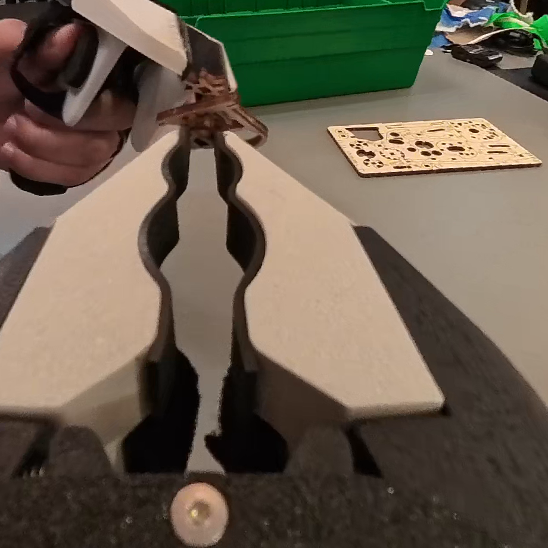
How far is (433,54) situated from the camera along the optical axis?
0.67 meters

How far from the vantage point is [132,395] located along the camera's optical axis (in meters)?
0.07

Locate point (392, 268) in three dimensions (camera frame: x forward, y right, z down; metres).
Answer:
(0.091, 0.020, -0.002)

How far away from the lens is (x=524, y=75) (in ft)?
2.03

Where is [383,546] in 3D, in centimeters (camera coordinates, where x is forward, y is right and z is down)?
(5.5, 1.0, 2.6)

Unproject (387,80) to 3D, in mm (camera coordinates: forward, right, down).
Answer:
(545, 129, -227)

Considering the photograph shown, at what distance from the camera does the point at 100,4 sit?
147mm

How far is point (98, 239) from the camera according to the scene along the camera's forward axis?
0.09 meters

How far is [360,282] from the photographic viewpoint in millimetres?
87

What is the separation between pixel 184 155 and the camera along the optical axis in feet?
0.40

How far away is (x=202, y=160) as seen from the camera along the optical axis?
1.369 ft

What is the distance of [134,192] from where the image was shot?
0.10 metres
